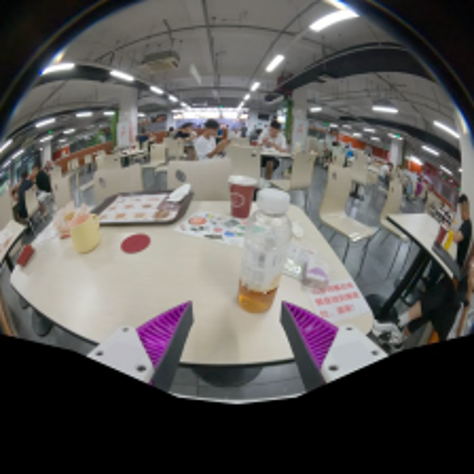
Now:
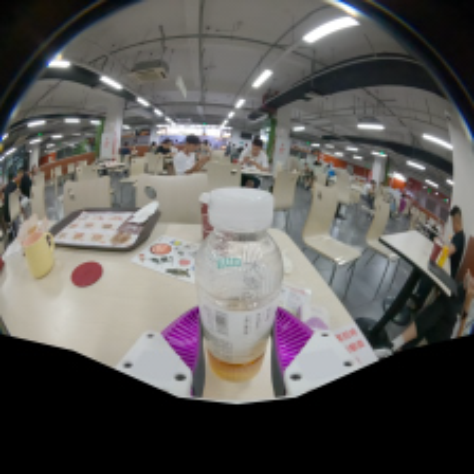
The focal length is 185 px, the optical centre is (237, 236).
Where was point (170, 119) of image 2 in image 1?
[185, 104]
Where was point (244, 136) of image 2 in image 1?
[261, 117]
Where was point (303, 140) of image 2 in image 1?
[321, 121]
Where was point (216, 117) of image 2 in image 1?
[233, 100]
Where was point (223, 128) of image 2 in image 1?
[240, 109]
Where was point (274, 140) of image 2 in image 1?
[291, 121]
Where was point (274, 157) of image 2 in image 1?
[292, 138]
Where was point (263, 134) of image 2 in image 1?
[280, 115]
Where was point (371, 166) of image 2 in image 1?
[389, 147]
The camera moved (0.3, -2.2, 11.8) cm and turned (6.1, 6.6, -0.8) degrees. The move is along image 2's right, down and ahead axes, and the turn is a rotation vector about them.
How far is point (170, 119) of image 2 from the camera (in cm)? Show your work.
Match in image 1: (185, 104)
Lens distortion: too large to triangulate
Depth ≈ 635.7 cm
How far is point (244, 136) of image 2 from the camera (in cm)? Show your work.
Match in image 1: (261, 117)
Lens distortion: too large to triangulate
Depth ≈ 725.8 cm
